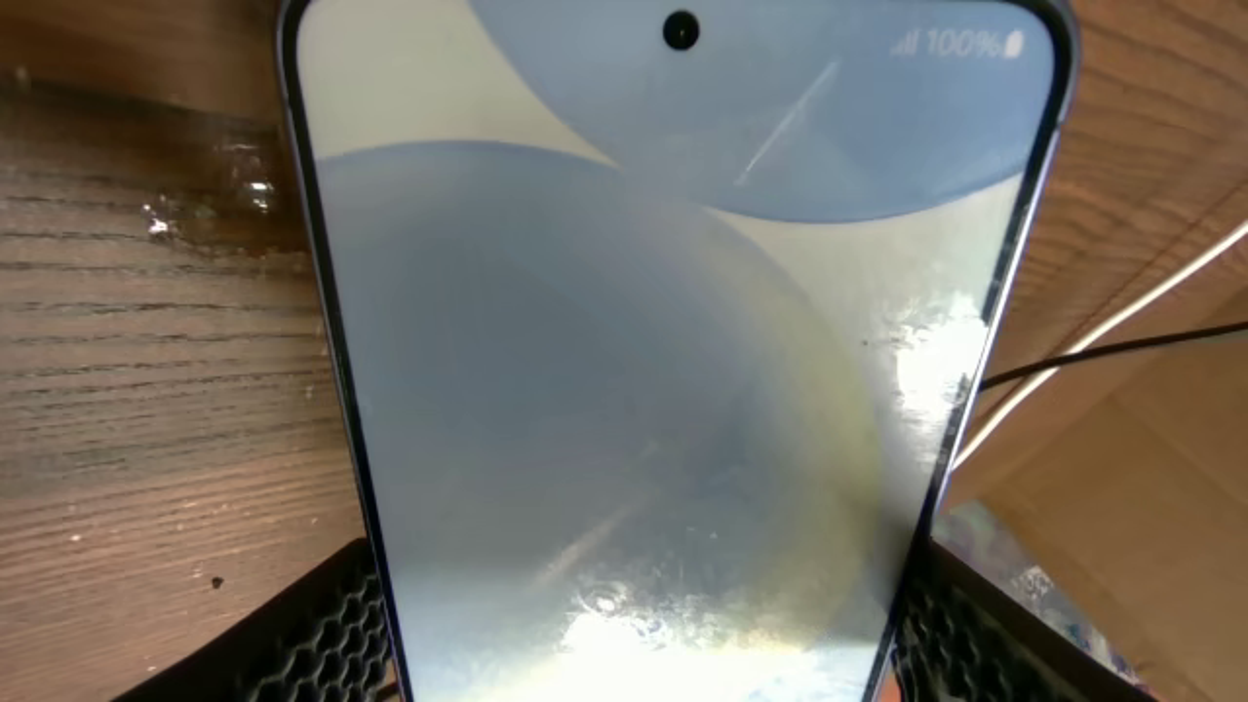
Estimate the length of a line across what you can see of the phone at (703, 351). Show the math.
Physical size: about 7.5 cm
Endpoints: (332, 351), (983, 351)
Apparent size = 983 - 332 = 651 px
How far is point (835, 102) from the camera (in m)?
0.062
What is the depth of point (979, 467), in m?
0.619
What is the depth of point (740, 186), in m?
0.065
